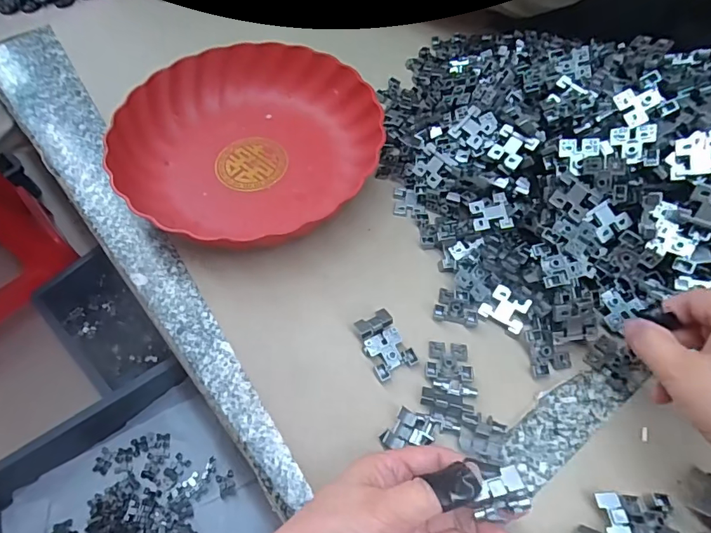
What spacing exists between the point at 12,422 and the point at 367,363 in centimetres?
145.3

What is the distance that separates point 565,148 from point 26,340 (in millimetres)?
1444

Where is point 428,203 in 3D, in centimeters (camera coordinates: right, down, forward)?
(6.4, -5.6, 42.8)

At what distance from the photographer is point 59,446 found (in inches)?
35.80

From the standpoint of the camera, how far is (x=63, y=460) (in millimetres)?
907

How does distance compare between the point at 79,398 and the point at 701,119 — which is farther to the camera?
the point at 79,398

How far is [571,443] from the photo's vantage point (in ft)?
1.078

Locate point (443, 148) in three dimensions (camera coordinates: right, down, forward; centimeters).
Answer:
(7.7, -10.5, 43.0)

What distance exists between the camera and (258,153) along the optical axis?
0.468m

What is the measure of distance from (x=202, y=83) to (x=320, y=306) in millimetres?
282

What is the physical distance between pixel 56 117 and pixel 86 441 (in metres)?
0.714

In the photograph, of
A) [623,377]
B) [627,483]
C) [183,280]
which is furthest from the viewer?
[183,280]

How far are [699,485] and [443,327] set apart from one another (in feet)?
0.591

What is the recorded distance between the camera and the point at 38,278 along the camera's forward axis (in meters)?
1.171

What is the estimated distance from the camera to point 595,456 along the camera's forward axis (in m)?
0.325

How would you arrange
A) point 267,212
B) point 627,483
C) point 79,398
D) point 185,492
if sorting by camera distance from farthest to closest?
point 79,398
point 185,492
point 267,212
point 627,483

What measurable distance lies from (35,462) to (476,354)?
3.106ft

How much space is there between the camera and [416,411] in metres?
0.335

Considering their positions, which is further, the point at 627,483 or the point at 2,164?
the point at 2,164

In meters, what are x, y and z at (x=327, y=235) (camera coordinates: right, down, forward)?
(-0.025, -0.028, 0.421)

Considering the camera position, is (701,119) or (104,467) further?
(104,467)

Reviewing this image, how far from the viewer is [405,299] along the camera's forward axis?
15.16 inches

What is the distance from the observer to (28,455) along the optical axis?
2.886ft
